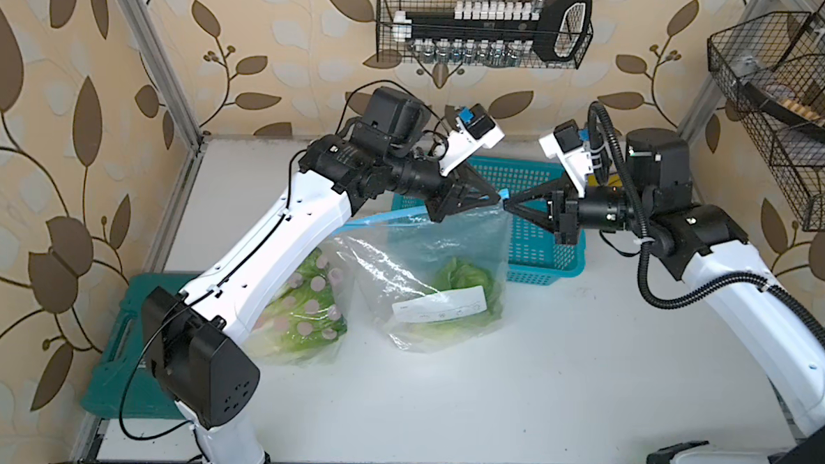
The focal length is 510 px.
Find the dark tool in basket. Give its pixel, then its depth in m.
(815, 130), 0.761 m
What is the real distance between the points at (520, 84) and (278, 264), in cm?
81.6
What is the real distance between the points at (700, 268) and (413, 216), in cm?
36.8
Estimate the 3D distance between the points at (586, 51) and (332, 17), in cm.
48.8
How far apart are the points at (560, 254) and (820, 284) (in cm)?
42.0
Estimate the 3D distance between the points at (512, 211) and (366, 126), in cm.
24.4
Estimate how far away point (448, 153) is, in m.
0.64
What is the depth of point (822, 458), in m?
0.41
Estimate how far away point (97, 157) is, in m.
0.91
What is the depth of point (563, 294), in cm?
96.4
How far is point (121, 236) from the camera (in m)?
0.99
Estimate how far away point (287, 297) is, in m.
0.88
